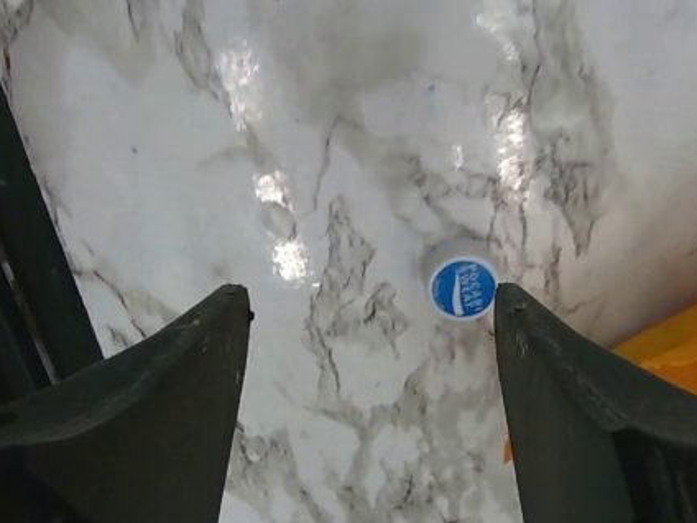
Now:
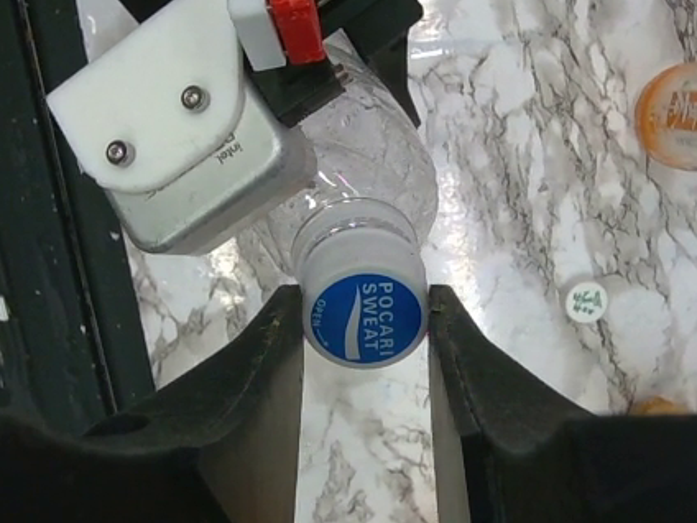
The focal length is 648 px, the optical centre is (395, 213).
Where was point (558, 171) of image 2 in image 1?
out of view
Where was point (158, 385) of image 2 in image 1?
[11, 94]
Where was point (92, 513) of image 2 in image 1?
on the gripper
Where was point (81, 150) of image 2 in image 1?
out of view
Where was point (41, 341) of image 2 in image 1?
out of view
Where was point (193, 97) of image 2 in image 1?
out of view
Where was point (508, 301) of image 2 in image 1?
out of view
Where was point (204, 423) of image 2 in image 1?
on the gripper
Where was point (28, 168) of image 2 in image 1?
out of view
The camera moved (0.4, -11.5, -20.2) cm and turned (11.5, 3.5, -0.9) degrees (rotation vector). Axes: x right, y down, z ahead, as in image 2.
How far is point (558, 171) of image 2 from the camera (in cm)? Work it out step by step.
Match in image 1: out of view, so can't triangulate
Depth by eye ≈ 42.3 cm
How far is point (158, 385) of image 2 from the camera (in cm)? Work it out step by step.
Match in image 1: (11, 94)
Lens distortion: small
Corrected for the turn = (11, 94) rotated by (-11.5, -3.5, 0.9) degrees = (-36, 217)
Parallax in x = -36 - 158 = -194 px
Pixels from centre = -36 - 395 = -431 px
Depth = (focal length * move right - pixels from centre * move ahead) / parallax = (648 * 0.4 - (-431) * (-20.2)) / (-194) = (259.2 - 8706.2) / (-194) = -8447 / (-194) = 43.5 cm
